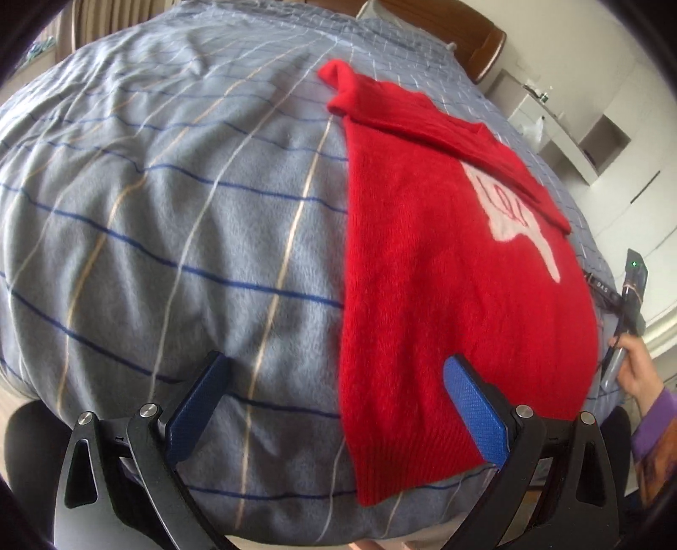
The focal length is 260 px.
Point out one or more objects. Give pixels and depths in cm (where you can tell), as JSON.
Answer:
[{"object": "purple sleeve", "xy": [656, 419]}, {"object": "bed cover", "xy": [178, 220], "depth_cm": 10.3}]

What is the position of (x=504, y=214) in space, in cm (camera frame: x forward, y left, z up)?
(18.9, -15.0, 5.9)

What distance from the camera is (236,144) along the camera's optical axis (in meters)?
0.137

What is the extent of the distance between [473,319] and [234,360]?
4.66 inches

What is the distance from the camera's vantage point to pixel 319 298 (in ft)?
0.365

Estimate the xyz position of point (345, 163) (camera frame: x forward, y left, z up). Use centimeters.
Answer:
(15.9, -0.7, 7.7)

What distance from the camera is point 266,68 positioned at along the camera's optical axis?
0.211 meters

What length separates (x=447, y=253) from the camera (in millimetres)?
138

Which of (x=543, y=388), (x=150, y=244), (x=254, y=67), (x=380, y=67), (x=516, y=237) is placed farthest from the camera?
(x=380, y=67)

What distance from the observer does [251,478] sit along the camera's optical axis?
0.076 meters

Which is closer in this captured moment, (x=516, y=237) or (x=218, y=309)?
(x=218, y=309)

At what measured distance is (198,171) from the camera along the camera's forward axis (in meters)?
0.119

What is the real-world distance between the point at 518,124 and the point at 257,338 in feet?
6.341

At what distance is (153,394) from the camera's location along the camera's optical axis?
0.077 metres

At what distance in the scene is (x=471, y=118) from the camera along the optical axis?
399 mm

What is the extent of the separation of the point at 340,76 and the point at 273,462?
299 millimetres

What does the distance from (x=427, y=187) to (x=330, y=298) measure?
0.356 feet

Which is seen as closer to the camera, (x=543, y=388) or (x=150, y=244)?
(x=150, y=244)
